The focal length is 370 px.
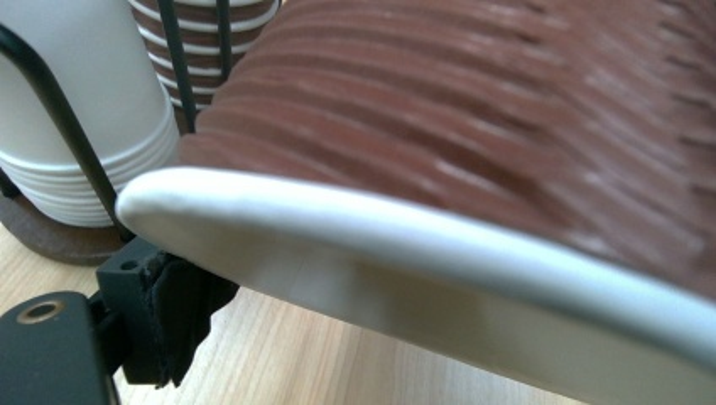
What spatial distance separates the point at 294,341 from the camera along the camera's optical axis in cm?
18.2

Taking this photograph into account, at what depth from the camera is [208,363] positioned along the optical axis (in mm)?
168

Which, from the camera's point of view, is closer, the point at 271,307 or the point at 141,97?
the point at 141,97

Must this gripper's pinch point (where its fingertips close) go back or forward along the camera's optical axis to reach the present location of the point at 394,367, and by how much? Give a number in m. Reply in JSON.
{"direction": "forward", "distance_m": 0.071}

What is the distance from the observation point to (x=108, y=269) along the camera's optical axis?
0.228ft

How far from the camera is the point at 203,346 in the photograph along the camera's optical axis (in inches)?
6.78

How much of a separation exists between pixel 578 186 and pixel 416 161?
0.065ft

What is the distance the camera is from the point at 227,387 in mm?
165

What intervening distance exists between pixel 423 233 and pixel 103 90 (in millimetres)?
148

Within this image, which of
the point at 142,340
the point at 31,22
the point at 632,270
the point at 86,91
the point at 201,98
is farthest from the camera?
the point at 201,98

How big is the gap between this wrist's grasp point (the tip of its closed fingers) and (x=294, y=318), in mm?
101

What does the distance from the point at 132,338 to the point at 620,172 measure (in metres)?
0.088

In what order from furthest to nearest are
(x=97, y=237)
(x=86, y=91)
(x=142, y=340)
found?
1. (x=97, y=237)
2. (x=86, y=91)
3. (x=142, y=340)

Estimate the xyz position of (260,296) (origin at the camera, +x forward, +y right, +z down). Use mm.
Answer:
(192, -51, 49)

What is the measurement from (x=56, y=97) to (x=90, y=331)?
3.38 inches

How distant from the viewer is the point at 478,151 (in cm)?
4.6

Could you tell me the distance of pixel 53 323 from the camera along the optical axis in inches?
2.53

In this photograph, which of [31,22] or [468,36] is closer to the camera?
[468,36]

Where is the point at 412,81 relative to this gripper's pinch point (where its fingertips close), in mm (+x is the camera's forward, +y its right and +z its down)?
(-64, -2, -24)

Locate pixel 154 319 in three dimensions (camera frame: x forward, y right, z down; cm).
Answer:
(7.3, -4.1, 2.3)

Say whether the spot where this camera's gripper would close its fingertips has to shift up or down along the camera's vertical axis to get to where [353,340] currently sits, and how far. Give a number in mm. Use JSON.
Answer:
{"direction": "down", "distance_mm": 63}

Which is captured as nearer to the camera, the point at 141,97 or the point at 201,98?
the point at 141,97

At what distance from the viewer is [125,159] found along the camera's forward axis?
0.159 metres

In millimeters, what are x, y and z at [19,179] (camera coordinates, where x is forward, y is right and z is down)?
(156, -145, -10)

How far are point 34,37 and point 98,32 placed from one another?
0.019m

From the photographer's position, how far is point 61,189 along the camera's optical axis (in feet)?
0.517
